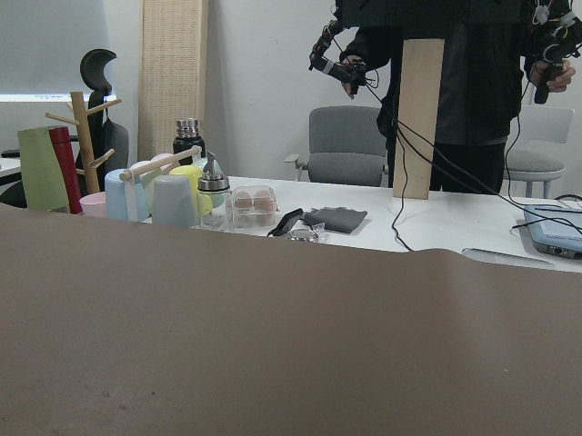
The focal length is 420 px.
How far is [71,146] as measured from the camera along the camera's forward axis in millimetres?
858

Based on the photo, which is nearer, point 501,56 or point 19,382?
point 19,382

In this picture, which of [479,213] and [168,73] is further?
[168,73]

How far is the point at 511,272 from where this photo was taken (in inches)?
19.78

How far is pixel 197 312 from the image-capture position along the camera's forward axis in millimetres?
429

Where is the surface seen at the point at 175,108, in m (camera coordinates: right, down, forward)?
(-0.659, -0.635, 2.397)

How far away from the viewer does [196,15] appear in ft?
7.38

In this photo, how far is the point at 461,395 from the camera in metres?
0.32

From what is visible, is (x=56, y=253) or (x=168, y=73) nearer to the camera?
(x=56, y=253)

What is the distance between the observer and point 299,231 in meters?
0.77

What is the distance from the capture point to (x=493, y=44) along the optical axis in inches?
46.66

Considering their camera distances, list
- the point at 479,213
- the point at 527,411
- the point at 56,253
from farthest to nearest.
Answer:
1. the point at 479,213
2. the point at 56,253
3. the point at 527,411

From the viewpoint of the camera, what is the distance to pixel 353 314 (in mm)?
421

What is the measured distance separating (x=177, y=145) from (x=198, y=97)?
1.56m

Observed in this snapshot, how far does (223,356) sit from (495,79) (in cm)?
119.2

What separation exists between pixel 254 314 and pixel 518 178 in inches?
59.95

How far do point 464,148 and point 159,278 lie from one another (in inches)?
44.00

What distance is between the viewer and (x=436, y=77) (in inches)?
40.10

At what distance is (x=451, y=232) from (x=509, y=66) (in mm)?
643

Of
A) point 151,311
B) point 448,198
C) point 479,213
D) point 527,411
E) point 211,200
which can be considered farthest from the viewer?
point 448,198

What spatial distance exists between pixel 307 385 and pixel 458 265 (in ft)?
0.90

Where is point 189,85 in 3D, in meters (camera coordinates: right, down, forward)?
(-0.565, -0.748, 2.348)

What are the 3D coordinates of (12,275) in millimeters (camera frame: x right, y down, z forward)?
(-334, 66, 505)
